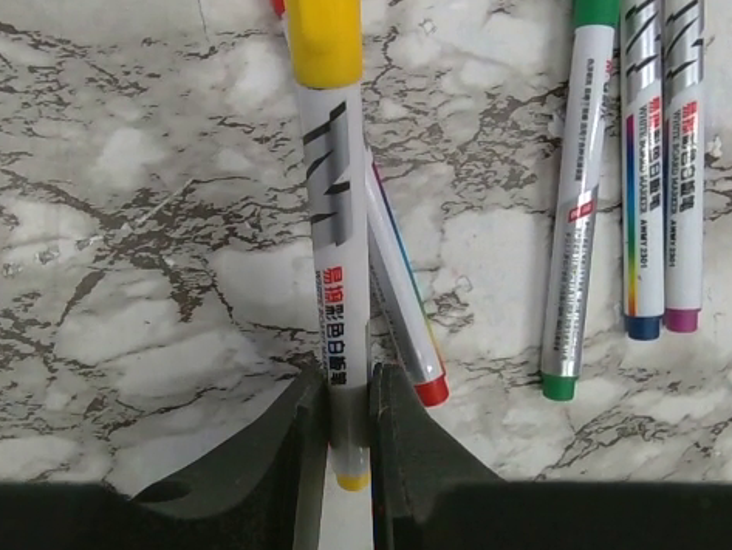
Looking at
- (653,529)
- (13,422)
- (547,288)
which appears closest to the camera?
(653,529)

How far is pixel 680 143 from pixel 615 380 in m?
0.07

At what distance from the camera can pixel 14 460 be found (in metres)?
0.14

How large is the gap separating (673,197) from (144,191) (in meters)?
0.14

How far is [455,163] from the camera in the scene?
16.0 centimetres

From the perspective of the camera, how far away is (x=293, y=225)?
0.490 ft

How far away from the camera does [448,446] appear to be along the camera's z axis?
9.1 centimetres

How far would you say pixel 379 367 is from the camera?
0.14 m

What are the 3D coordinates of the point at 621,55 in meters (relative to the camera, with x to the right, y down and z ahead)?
(0.070, -0.060, 0.167)

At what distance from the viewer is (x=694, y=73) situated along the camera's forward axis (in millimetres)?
166

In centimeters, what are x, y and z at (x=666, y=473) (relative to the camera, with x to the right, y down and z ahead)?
(9.8, 6.5, 19.2)

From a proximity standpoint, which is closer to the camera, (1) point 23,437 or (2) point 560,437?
(1) point 23,437

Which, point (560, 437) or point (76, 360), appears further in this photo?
point (560, 437)

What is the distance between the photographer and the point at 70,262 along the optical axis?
0.14 metres

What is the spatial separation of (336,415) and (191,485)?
0.06 m

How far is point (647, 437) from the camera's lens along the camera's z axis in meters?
0.19

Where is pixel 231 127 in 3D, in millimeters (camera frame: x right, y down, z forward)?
(-31, -34, 143)

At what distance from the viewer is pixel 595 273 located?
17.6 cm

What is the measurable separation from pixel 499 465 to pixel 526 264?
59 millimetres

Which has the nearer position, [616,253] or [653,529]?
[653,529]

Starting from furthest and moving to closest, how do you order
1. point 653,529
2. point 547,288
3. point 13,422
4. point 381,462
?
point 547,288
point 13,422
point 381,462
point 653,529

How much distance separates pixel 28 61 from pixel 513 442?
0.505 ft

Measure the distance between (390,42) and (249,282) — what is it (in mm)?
68
